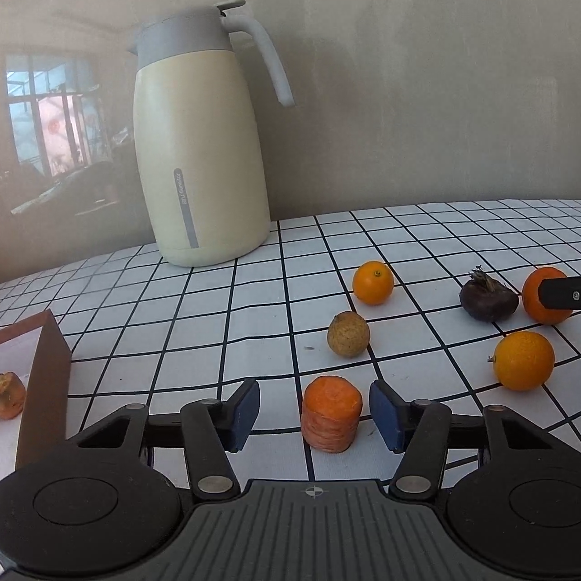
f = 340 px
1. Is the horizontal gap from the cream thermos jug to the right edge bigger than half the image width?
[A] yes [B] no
A
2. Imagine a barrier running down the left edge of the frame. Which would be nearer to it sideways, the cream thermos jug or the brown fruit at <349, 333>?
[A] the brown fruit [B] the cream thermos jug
B
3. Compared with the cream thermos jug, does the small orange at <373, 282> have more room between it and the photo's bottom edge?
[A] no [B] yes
A
